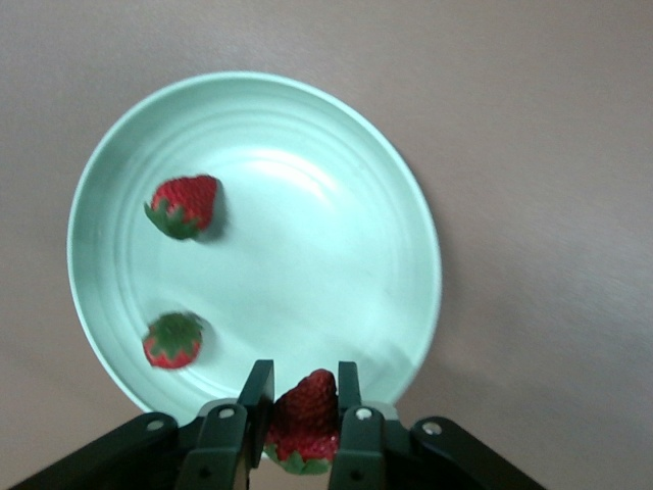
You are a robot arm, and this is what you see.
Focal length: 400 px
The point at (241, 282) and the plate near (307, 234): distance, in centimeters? 4.8 cm
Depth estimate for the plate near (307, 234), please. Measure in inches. 8.4 in
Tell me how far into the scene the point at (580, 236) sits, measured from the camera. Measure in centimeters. 19.5 cm
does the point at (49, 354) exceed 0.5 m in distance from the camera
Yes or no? No
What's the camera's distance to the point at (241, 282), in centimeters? 22.4 cm
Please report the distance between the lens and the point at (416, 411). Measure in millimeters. 224 mm
